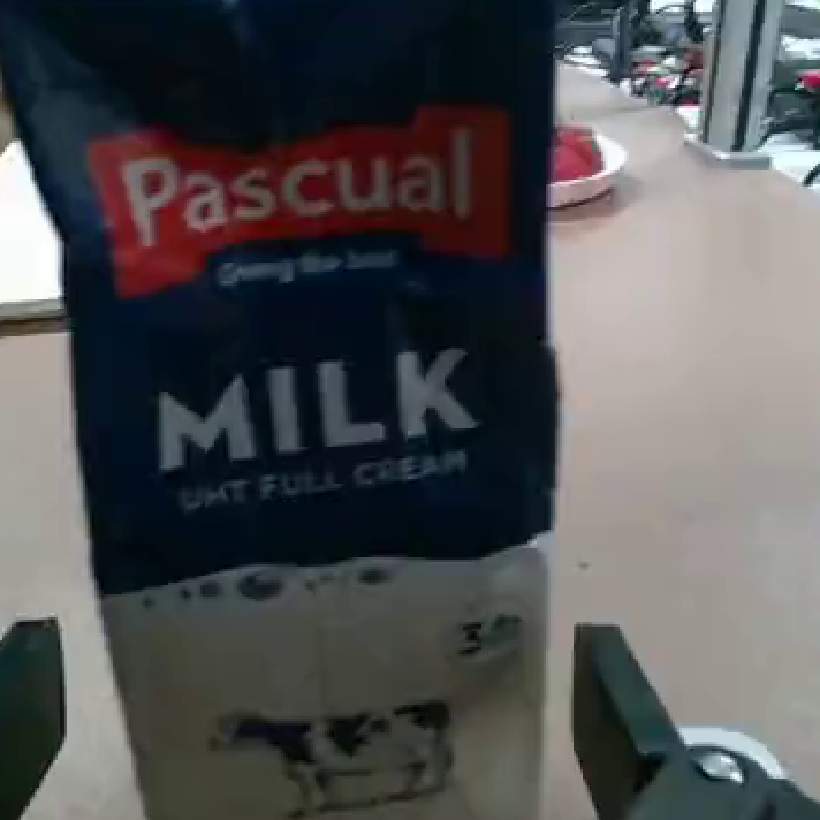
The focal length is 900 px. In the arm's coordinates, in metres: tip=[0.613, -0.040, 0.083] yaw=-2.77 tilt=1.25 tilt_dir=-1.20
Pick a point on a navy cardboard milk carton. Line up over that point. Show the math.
Navy cardboard milk carton: at (300, 344)
Where the gripper would land: (325, 633)
Error right in the picture ≈ -0.001 m
Error up in the picture ≈ -0.013 m, after correcting for the viewing angle (in raw pixels, the point is above the landing spot)
Picture right, in the arm's axes = (cos(yaw), sin(yaw)) = (cos(-2.77), sin(-2.77)) = (-0.932, -0.363)
Picture up, in the arm's axes = (-sin(yaw), cos(yaw)) = (0.363, -0.932)
Move = error right * picture right + error up * picture up = -0.001 * (-0.932, -0.363) + (-0.013) * (0.363, -0.932) = (-0.004, 0.012) m
Goal = tip + move = (0.613, -0.040) + (-0.004, 0.012) = (0.609, -0.028) m
Distance to move = sqrt((-0.004)^2 + 0.012^2) = 0.013 m
Already lined up (within 0.02 m)? 0.013 < 0.02, so yes
